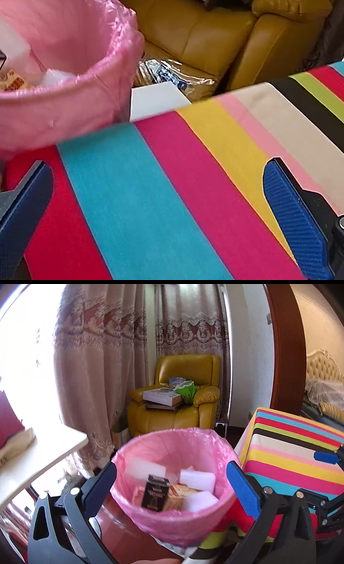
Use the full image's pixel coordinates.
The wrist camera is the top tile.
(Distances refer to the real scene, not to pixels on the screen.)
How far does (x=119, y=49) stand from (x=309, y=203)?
8.39 inches

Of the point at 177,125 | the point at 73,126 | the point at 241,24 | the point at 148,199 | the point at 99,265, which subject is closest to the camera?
the point at 99,265

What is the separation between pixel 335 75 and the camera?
37.8 cm

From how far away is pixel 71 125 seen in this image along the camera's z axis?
0.222 m

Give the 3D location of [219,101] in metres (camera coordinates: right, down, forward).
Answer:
(0.046, -0.037, 0.284)

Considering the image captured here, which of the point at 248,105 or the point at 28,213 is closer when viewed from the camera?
the point at 28,213

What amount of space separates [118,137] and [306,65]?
1733mm

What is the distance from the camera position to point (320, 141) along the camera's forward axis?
0.267 meters

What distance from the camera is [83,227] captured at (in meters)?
0.170

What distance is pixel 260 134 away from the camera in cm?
25.9

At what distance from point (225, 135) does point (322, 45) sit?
166.8 centimetres

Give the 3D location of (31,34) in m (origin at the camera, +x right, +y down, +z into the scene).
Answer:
(-0.201, -0.143, 0.363)

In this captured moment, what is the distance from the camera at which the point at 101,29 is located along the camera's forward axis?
1.077 ft

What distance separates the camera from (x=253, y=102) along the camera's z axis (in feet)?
0.964

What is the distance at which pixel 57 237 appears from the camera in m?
0.161

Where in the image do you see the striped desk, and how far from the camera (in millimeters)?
[253,177], 223 millimeters

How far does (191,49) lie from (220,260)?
0.987 metres

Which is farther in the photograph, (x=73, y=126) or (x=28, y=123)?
(x=73, y=126)
